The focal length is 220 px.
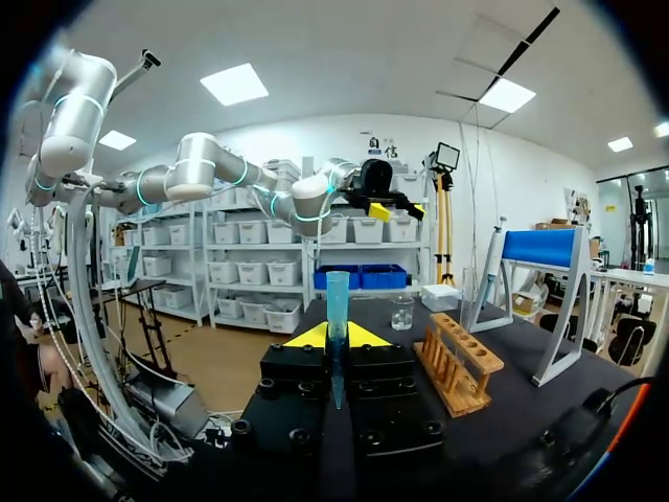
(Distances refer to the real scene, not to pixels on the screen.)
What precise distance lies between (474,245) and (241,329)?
294.8cm

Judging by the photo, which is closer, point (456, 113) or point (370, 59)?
point (370, 59)

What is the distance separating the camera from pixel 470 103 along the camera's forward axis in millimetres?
1925

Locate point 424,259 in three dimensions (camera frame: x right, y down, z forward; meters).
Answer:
(0.988, 0.182, 2.405)

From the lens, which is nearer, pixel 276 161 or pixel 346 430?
pixel 346 430

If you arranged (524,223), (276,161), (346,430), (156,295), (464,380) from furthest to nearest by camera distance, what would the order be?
(524,223) > (156,295) > (276,161) > (464,380) > (346,430)

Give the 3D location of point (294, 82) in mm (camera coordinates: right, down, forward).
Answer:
(-470, -1699, 1826)

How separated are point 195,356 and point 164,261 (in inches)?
65.39

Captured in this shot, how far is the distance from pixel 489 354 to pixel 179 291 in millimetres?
3142

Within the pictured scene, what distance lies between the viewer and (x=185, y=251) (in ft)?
8.630

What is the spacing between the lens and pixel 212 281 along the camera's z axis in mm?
2102

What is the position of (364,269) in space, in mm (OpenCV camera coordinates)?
(277, 276, 2403)

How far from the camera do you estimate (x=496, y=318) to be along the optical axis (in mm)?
529

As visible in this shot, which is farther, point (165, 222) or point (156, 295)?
point (165, 222)

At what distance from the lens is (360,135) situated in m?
2.524

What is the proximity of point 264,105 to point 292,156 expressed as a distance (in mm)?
770

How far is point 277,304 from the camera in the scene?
2.210 m

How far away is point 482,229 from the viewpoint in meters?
2.478

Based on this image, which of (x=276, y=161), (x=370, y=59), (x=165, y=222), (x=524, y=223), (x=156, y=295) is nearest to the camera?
(x=370, y=59)

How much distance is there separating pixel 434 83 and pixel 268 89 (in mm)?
1799

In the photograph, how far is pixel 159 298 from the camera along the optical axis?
2232 millimetres

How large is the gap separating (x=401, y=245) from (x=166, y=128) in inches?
138.25

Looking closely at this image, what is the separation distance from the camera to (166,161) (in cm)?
266.5
